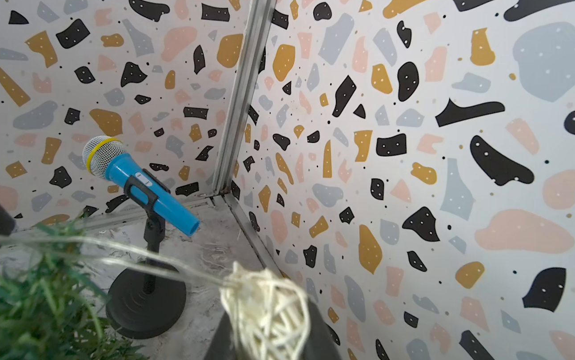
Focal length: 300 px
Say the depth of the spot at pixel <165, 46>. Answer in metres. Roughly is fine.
0.48

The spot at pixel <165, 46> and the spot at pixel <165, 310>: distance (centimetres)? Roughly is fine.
40

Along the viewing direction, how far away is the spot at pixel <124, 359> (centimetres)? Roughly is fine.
20

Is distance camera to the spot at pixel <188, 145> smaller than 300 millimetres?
No.

